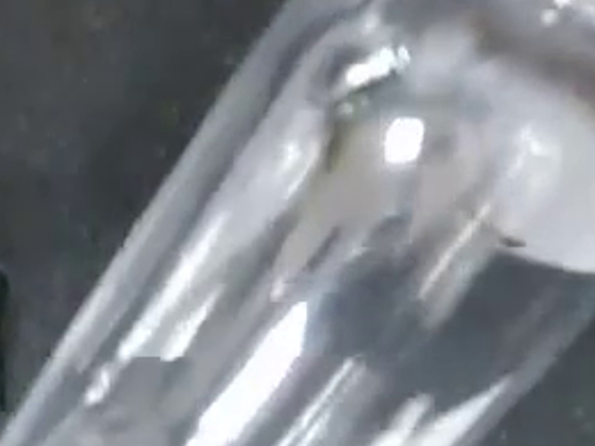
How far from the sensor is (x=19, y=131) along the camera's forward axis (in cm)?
12.7

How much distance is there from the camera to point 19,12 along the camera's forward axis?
0.394ft

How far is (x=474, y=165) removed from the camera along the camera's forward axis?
0.129 m

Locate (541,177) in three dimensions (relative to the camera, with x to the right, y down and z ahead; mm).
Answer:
(28, -6, 130)

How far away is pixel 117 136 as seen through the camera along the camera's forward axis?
12.9 cm

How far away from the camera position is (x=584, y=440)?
0.502 feet

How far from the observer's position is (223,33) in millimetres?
123

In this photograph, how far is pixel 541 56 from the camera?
0.411 feet

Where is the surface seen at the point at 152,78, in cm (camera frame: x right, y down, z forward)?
(-1.7, -1.8, 12.5)

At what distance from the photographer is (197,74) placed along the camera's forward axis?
0.125 meters
